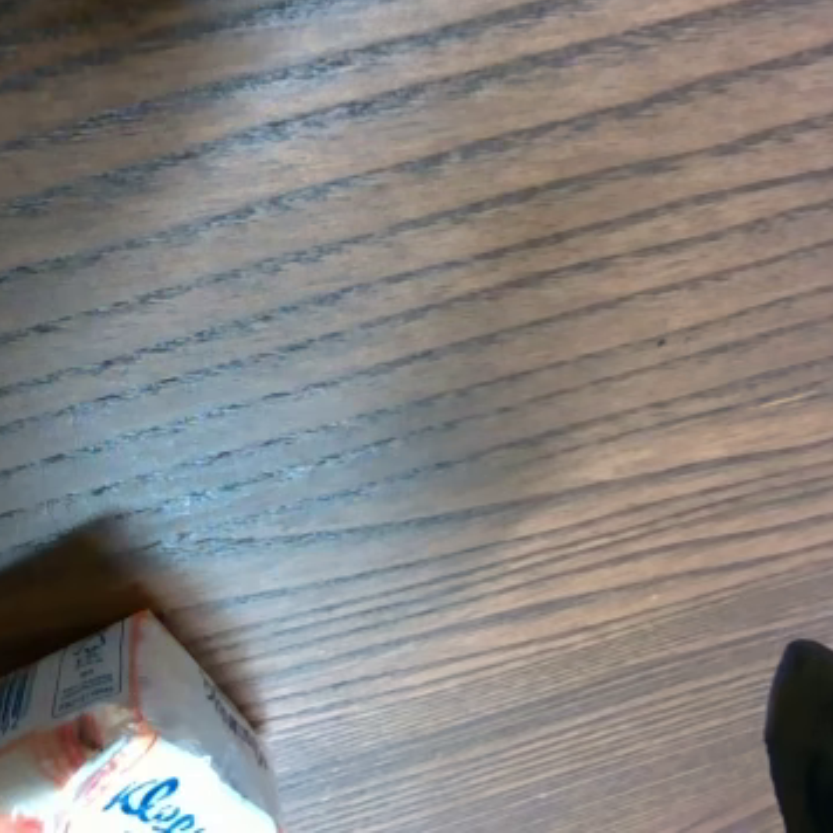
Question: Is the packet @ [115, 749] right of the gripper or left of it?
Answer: left

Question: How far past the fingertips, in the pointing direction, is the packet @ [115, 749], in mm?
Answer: about 5 mm

